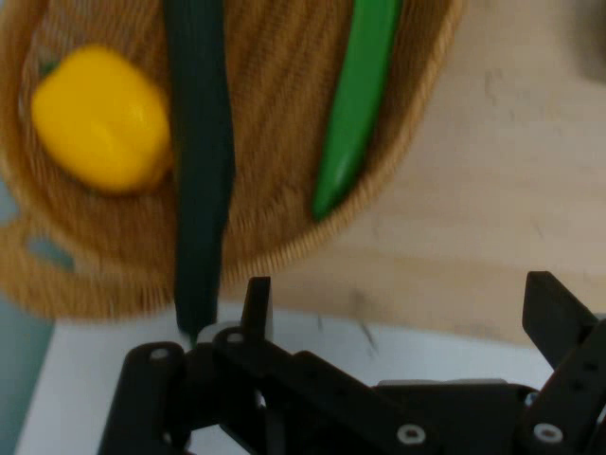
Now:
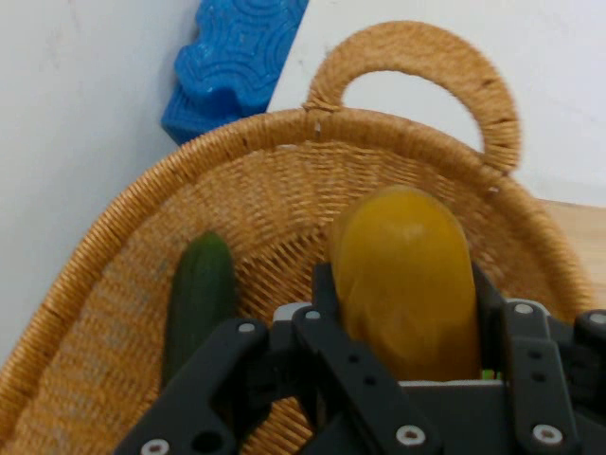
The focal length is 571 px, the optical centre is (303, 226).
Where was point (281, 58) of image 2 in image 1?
out of view
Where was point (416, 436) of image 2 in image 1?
on the gripper
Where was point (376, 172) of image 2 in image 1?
out of view
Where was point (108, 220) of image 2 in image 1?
out of view
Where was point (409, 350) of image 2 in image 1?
out of view
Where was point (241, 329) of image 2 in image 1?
on the gripper
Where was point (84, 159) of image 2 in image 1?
out of view
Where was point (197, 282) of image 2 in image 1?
out of view
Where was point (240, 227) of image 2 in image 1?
out of view
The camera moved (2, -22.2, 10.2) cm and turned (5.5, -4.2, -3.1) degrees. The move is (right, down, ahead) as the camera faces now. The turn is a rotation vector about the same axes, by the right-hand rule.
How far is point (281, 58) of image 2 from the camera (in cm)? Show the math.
In image 1: out of view, so can't triangulate
Depth: about 45.8 cm
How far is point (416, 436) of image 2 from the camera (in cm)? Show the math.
In image 1: it moves with the camera, so can't triangulate
Depth: about 9.5 cm
